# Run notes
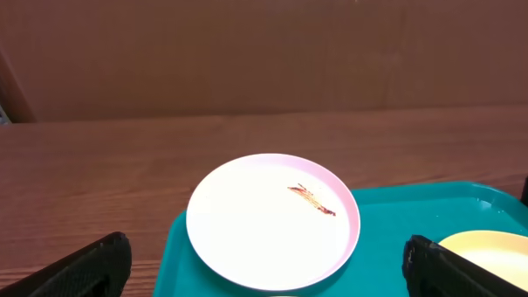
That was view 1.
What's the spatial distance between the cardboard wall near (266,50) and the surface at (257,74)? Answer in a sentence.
Taking depth into account, the cardboard wall near (266,50) and the surface at (257,74) are 5.2 centimeters apart.
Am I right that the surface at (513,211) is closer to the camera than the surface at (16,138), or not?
yes
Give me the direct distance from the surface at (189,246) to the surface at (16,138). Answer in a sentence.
The vector from the surface at (189,246) to the surface at (16,138) has a length of 47.2 centimeters.
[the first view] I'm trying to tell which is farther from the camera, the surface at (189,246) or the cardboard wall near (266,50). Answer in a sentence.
Seen from the camera, of the surface at (189,246) and the cardboard wall near (266,50) the further one is the cardboard wall near (266,50).
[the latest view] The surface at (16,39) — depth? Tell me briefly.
The scene depth at the surface at (16,39) is 53.3 centimeters.
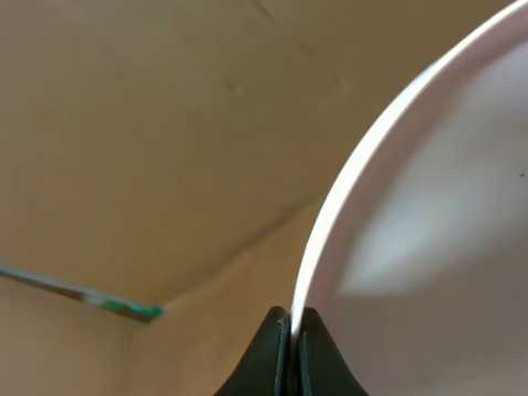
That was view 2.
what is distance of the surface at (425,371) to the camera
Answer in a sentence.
The estimated depth of the surface at (425,371) from the camera is 10.8 centimeters.
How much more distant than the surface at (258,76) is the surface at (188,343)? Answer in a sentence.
The surface at (188,343) is farther from the camera than the surface at (258,76) by 28.5 centimeters.
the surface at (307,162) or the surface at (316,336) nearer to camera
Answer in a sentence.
For the surface at (307,162) versus the surface at (316,336), closer to the camera is the surface at (316,336).
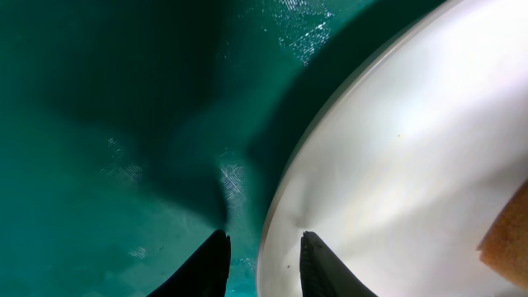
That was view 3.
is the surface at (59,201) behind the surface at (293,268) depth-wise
no
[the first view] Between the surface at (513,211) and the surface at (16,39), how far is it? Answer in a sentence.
A straight line from the surface at (16,39) to the surface at (513,211) would be 83.8 centimeters long.
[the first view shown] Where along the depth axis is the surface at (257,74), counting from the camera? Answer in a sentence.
Seen from the camera, the surface at (257,74) lies at a depth of 57.9 centimeters.
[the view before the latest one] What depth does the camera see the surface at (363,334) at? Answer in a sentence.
The camera is separated from the surface at (363,334) by 10.1 centimeters.
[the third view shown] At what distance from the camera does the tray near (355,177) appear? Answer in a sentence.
Relative to the camera, the tray near (355,177) sits at a depth of 9.2 centimeters.
